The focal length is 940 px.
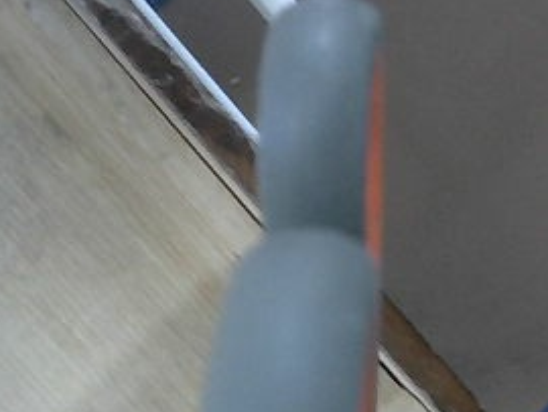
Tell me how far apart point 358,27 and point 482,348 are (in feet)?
0.969

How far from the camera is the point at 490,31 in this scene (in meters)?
0.392

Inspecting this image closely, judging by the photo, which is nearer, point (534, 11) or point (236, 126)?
point (236, 126)

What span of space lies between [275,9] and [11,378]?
13.3cm

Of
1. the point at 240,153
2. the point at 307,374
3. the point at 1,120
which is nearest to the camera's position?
the point at 307,374

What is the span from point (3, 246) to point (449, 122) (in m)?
0.198

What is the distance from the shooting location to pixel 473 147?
0.396 metres

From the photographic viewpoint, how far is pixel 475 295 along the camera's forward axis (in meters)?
0.401

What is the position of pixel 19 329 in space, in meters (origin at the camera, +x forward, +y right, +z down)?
(0.279, -0.076, 0.037)

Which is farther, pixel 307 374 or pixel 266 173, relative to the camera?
pixel 266 173

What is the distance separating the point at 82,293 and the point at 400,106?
17.2 cm

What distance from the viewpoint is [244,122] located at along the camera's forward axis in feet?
0.722

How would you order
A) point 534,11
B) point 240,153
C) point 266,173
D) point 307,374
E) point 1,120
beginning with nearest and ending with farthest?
1. point 307,374
2. point 266,173
3. point 240,153
4. point 1,120
5. point 534,11

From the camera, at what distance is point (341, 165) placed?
128 millimetres

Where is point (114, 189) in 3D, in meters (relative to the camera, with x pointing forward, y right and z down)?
(0.280, -0.047, -0.005)

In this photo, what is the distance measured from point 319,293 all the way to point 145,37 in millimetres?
122

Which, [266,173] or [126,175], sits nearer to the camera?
[266,173]

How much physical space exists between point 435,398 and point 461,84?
19.8cm

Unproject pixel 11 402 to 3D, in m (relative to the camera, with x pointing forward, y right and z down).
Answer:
(0.279, -0.080, 0.059)

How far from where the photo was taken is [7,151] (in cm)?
27.8

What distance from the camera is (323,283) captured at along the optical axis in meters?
0.109

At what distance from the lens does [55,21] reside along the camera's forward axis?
24.5 centimetres

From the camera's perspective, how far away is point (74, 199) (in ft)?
0.916
